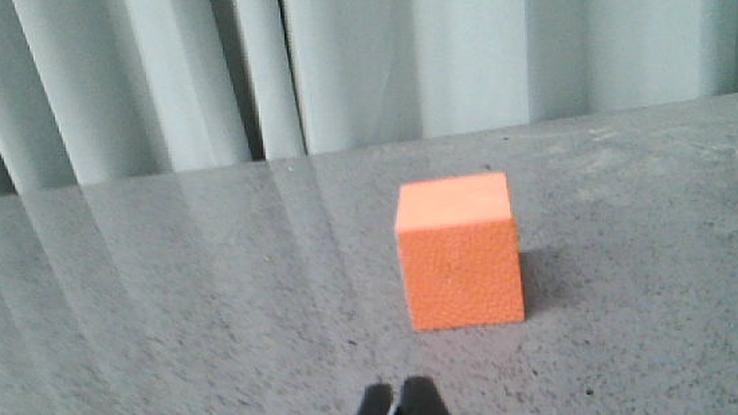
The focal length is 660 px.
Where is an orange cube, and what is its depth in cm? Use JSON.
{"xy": [456, 228], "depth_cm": 31.9}
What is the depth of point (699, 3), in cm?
59.8
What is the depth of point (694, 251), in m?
0.376
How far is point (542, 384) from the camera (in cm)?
29.4
